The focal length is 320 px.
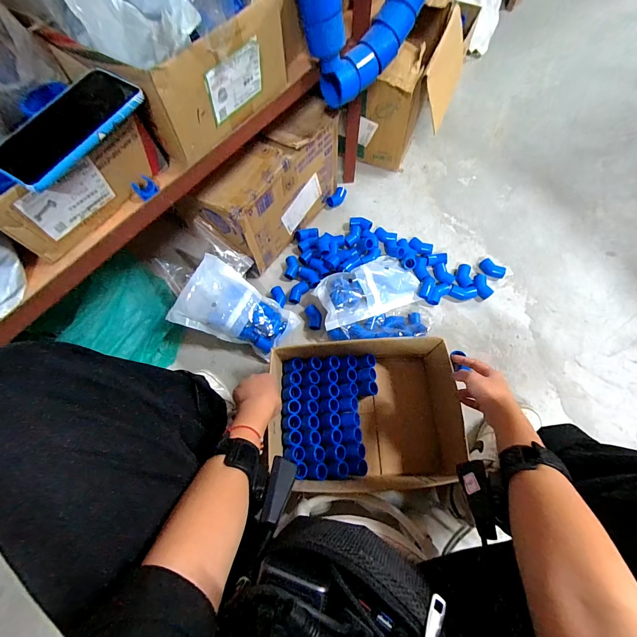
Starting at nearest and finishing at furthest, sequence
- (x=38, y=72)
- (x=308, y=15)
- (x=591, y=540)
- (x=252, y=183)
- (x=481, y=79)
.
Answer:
(x=591, y=540), (x=38, y=72), (x=308, y=15), (x=252, y=183), (x=481, y=79)

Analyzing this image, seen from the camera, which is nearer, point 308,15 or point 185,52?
point 185,52

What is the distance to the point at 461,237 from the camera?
0.77 meters

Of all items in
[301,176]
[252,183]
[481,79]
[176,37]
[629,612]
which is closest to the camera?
[629,612]

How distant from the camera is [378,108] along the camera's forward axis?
68.1 cm

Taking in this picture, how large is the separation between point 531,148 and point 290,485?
0.99m

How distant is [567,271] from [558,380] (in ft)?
0.85

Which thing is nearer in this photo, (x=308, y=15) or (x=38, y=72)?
(x=38, y=72)

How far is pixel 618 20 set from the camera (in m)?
1.01

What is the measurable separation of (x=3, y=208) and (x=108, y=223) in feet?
0.37

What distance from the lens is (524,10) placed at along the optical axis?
1024 millimetres

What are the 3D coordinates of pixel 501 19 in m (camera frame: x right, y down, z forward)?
(0.579, -0.946, 1.012)

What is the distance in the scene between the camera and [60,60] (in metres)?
0.40

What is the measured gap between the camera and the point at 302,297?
718 millimetres

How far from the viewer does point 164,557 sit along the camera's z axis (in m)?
0.23

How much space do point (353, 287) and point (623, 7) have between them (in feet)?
4.45

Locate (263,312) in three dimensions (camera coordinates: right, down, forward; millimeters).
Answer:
(-114, -11, 657)

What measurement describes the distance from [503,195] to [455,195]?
11.4cm

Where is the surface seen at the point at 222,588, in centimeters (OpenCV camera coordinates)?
(-7.3, 20.3, 24.1)

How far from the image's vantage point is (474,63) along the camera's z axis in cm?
95.2

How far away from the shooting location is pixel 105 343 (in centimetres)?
59.0

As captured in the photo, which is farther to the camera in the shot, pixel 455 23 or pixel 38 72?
pixel 455 23

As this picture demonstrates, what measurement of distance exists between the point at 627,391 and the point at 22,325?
1.00 metres
